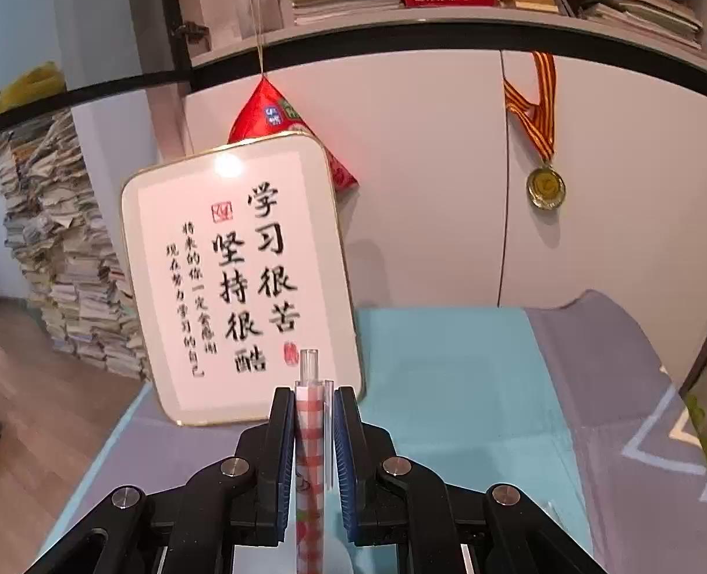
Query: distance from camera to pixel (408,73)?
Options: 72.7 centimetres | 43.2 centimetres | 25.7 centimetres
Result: 43.2 centimetres
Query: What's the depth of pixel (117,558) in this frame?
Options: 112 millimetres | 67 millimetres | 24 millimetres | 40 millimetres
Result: 40 millimetres
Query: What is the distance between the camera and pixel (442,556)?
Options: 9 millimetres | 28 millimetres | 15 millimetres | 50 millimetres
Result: 50 millimetres
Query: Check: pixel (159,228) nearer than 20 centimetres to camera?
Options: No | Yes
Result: No
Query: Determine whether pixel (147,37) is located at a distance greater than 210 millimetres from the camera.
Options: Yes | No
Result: Yes
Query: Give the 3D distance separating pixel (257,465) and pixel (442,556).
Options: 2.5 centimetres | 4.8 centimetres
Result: 4.8 centimetres
